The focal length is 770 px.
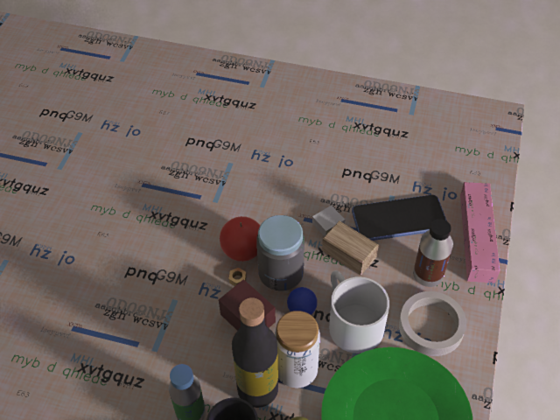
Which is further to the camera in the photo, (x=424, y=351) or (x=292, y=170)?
(x=292, y=170)

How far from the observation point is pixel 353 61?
2.780m

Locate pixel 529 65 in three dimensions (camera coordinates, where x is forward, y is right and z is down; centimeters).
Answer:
(275.9, 90.0, -52.2)

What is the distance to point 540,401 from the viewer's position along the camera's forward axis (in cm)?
199.0

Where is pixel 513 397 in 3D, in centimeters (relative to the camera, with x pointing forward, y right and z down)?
(199.7, 60.8, 48.9)

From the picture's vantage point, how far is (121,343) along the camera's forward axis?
1.162 metres

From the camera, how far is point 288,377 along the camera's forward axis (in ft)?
3.568

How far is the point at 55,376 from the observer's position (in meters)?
1.130

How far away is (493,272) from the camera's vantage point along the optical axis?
1.196 m

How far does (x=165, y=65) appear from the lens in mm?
1535

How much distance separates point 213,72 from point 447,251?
63.2 cm

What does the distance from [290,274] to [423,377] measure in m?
0.249

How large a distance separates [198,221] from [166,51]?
442mm

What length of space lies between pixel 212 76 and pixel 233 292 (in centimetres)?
52.9

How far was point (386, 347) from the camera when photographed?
1.136m

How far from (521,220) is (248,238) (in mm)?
1386

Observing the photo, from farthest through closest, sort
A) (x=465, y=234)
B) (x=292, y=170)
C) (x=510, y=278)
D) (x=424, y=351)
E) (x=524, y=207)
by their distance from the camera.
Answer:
1. (x=524, y=207)
2. (x=510, y=278)
3. (x=292, y=170)
4. (x=465, y=234)
5. (x=424, y=351)

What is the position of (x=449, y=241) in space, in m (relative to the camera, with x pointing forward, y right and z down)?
(1.143, 0.253, 0.046)

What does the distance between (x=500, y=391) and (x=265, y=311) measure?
1.102m

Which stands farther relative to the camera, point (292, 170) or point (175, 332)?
point (292, 170)

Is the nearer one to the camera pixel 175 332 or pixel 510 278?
pixel 175 332

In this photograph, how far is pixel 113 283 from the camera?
122.7 cm

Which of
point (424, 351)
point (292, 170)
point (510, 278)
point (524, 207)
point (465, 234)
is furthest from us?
point (524, 207)
